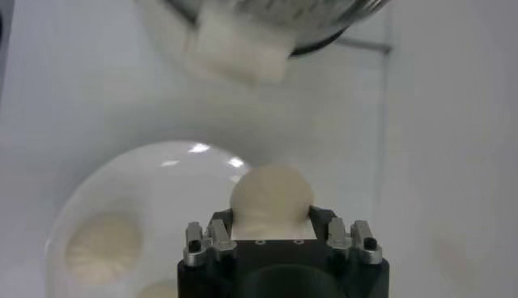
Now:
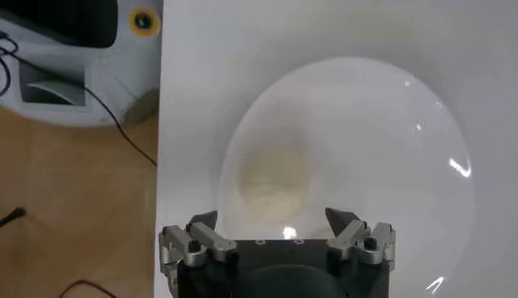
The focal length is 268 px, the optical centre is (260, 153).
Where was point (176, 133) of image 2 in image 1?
[9, 199]
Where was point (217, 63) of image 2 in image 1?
[60, 135]
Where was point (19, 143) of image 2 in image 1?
out of view
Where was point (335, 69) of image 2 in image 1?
[168, 148]
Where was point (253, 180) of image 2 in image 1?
[85, 243]
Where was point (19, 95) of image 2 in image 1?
out of view
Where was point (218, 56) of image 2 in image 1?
[62, 128]
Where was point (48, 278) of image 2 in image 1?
out of view
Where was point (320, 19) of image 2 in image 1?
[165, 100]
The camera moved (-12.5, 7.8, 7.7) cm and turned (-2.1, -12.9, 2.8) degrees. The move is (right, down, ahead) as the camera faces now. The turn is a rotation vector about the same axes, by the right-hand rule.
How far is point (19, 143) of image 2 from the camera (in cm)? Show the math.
Match in image 1: out of view, so can't triangulate
Estimated depth ~ 98.1 cm
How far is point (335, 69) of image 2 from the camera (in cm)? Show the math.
Match in image 1: (168, 148)
Lens distortion: small
Corrected for the turn = (168, 148) rotated by (2.1, 12.9, -2.8) degrees = (231, 141)
Parallax in x = 231 - 335 = -104 px
Pixels from centre = 231 - 260 = -29 px
Depth = (focal length * move right - pixels from centre * move ahead) / parallax = (268 * (-12.5) - (-29) * 7.7) / (-104) = (-3350 - (-223.3)) / (-104) = -3126.7 / (-104) = 30.1 cm
